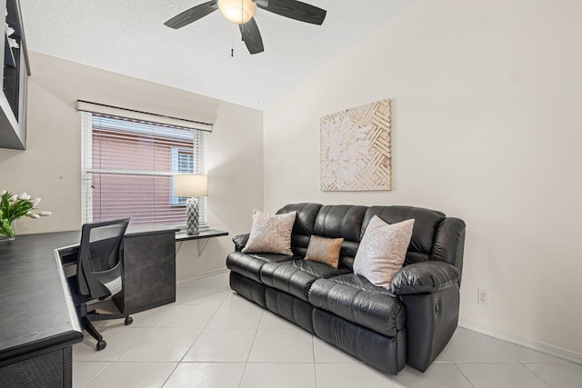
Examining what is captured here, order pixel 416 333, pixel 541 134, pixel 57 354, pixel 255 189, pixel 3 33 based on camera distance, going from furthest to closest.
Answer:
pixel 255 189 > pixel 541 134 > pixel 416 333 > pixel 3 33 > pixel 57 354

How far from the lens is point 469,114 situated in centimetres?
229

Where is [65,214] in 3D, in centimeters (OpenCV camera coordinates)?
(-227, 21, 267)

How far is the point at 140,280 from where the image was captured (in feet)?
8.59

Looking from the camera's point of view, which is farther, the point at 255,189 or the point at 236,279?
the point at 255,189

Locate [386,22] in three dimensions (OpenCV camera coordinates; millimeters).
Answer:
(1018, -1825, 2805)

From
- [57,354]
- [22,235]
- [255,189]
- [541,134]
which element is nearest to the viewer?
[57,354]

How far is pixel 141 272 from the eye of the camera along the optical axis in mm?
2627

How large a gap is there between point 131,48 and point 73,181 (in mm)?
1472

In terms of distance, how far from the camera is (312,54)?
3139 millimetres

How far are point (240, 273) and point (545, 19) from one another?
3366 mm

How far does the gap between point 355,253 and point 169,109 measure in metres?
2.85

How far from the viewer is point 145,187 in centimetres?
328

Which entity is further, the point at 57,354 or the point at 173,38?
the point at 173,38

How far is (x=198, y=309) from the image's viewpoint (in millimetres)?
2678

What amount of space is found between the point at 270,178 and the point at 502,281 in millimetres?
3085

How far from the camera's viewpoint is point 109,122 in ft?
9.85

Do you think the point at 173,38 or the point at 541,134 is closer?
the point at 541,134

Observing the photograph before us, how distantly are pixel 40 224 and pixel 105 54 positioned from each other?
178 centimetres

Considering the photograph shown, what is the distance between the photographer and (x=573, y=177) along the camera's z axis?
183cm

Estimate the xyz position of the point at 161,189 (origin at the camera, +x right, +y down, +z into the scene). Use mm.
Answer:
(-1668, -59, 3400)

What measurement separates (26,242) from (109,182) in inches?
43.2

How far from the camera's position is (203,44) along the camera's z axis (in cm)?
270
